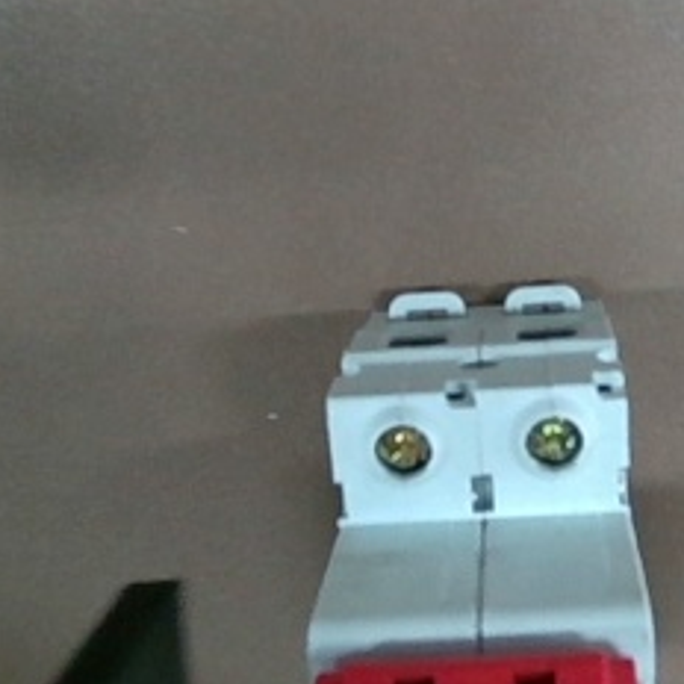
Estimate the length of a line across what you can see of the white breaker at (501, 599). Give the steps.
Physical size ≈ 3.5 cm
Endpoints: (315, 605), (648, 595)
Apparent size = √((648 − 315)² + (605 − 595)²) = 333 px
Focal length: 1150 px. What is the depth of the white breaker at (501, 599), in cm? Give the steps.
Distance = focal length × physical size / apparent size = 1150 × 3.5 / 333 = 12.1 cm
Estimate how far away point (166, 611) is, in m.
0.148
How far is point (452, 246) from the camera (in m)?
0.173
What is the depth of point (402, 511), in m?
0.137
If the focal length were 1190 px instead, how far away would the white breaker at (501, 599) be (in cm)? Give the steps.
Distance = focal length × physical size / apparent size = 1190 × 3.5 / 333 = 12.5 cm
